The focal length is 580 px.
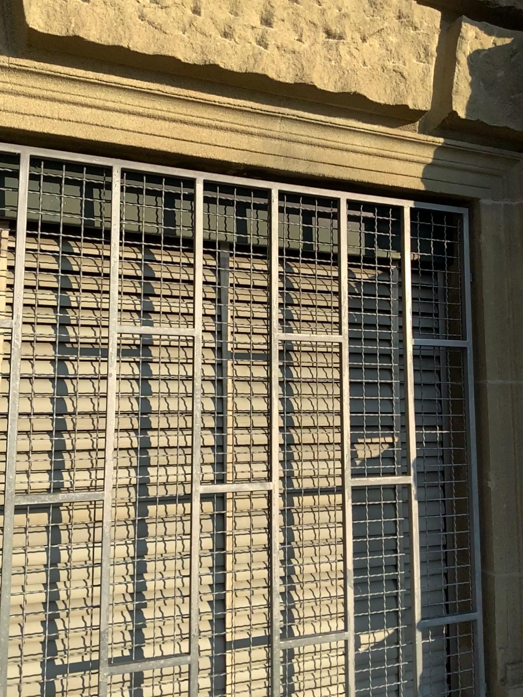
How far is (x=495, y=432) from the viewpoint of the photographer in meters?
1.54

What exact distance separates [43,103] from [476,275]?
119cm

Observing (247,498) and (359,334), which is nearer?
(247,498)

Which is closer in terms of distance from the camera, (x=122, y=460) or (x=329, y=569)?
(x=122, y=460)

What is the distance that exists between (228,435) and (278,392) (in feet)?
0.57

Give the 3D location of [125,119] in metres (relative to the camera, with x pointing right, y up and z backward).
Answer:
(-0.30, 0.49, -1.29)

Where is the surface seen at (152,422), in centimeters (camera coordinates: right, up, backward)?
(-26, -20, -140)

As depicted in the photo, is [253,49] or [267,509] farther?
[267,509]

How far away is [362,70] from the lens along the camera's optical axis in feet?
4.73

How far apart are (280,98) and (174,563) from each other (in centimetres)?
114

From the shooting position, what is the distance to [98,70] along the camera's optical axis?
126 centimetres

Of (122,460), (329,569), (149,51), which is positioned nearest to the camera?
(149,51)

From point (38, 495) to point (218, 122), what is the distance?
0.95 metres

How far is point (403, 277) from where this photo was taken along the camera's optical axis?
162cm

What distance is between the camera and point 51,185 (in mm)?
1317

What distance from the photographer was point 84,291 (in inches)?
54.1

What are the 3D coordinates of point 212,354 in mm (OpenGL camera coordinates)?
(-123, -33, -1480)

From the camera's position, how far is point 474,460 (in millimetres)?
1553

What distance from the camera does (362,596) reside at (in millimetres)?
1549

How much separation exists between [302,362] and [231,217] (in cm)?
42

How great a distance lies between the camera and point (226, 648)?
1.42 metres

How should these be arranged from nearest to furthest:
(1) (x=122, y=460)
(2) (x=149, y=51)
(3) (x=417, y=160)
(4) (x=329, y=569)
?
(2) (x=149, y=51) < (1) (x=122, y=460) < (4) (x=329, y=569) < (3) (x=417, y=160)

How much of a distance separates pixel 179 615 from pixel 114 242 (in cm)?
90
